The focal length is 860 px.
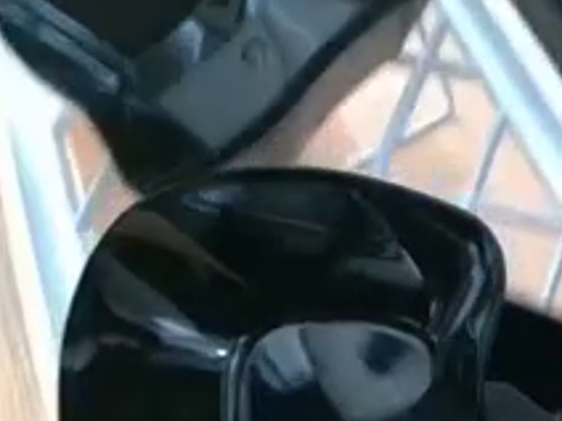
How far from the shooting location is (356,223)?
13.3 centimetres

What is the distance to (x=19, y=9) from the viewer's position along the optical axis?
22.2 cm

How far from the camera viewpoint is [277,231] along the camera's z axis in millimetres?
137

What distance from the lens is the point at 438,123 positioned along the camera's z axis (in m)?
0.376

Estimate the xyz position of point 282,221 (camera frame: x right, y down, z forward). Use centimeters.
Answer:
(0.1, 0.2, 13.7)

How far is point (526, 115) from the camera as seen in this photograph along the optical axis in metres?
0.359

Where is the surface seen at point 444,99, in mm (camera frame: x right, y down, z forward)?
(73, -49, 380)

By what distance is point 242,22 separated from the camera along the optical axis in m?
0.228

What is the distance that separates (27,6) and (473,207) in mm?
196

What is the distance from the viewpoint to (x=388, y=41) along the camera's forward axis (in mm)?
210

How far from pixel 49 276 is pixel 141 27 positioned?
21.8cm

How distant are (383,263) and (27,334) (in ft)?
1.027

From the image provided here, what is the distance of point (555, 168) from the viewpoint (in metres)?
0.343

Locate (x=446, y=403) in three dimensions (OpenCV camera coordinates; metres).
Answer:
(0.019, 0.022, 0.096)

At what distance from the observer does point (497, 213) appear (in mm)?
345
